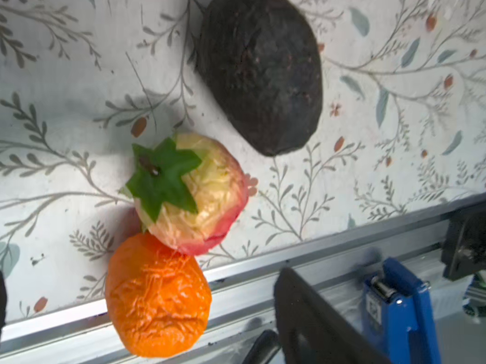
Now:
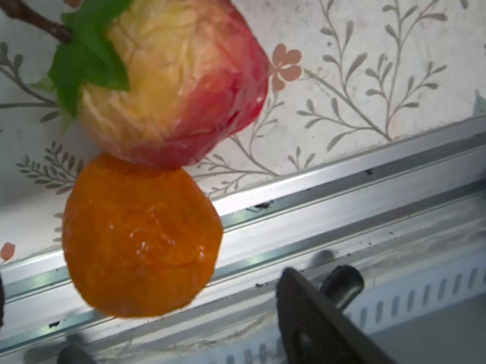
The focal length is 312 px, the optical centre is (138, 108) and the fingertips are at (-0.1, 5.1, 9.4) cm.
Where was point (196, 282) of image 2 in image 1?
[196, 330]
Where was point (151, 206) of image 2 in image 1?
[177, 278]
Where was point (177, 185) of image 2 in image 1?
[189, 265]
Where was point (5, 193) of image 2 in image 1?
[54, 256]
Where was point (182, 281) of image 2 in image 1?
[189, 329]
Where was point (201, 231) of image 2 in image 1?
[202, 297]
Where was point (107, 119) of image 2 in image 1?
[173, 224]
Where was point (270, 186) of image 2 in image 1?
[228, 266]
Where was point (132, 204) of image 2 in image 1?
[166, 274]
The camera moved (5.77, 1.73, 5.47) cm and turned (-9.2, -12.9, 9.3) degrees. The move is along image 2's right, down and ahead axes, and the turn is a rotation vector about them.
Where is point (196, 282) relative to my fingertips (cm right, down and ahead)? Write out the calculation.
Match in image 1: (196, 330)
Lens distortion: small
Corrected for the turn = (196, 330) rotated by (9.2, 12.9, -9.3) degrees = (295, 258)
Parallax in x = 295 - 196 = 99 px
Pixels from centre = 295 - 138 = 157 px
Depth = (focal length · move right - pixels from centre · move ahead) / parallax = (312 · 5.77 - 157 · 5.47) / 99 = (1800.24 - 858.79) / 99 = 941.45 / 99 = 9.5 cm
Right of the camera ≈ 1.8 cm
Down from the camera ≈ 5.0 cm
From the fingertips = (right, down, depth) - fingertips = (1.8, 5.0, 9.5) - (-0.1, 5.1, 9.4) = (1.9, -0.1, 0.1) cm
If I closed now, would that point be between the fingertips? yes
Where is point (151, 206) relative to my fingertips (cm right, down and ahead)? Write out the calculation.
Match in image 1: (177, 278)
Lens distortion: small
Corrected for the turn = (177, 278) rotated by (9.2, 12.9, -9.3) degrees = (270, 212)
Parallax in x = 270 - 151 = 119 px
Pixels from centre = 270 - 138 = 132 px
Depth = (focal length · move right - pixels from centre · move ahead) / parallax = (312 · 5.77 - 132 · 5.47) / 119 = (1800.24 - 722.04) / 119 = 1078.2 / 119 = 9.1 cm
Right of the camera ≈ 0.4 cm
Down from the camera ≈ 2.7 cm
From the fingertips = (right, down, depth) - fingertips = (0.4, 2.7, 9.1) - (-0.1, 5.1, 9.4) = (0.5, -2.4, -0.3) cm
If I closed now, would that point be between the fingertips? no
